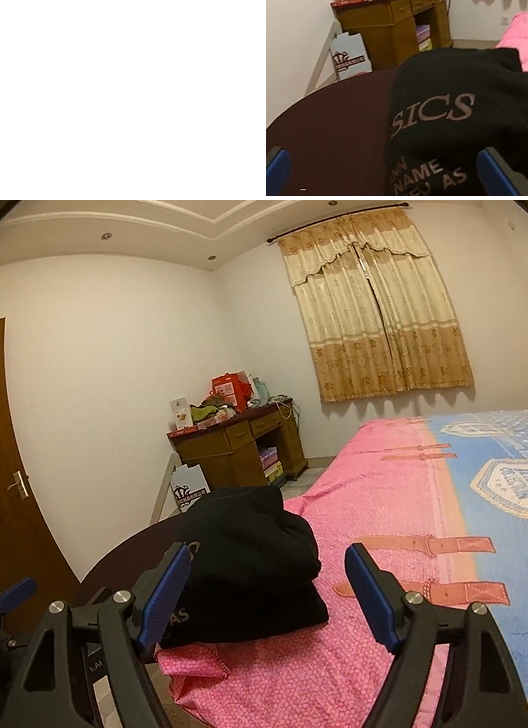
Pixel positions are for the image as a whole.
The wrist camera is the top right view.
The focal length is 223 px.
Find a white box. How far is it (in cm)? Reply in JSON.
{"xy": [349, 55], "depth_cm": 168.6}
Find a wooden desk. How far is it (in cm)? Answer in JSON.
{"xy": [398, 27], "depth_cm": 152.9}
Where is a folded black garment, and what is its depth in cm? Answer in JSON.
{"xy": [465, 125], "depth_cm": 18.3}
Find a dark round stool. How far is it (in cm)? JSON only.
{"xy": [329, 147], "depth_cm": 36.9}
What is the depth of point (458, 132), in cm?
18.3
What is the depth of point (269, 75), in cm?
130.3
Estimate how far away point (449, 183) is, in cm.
17.5
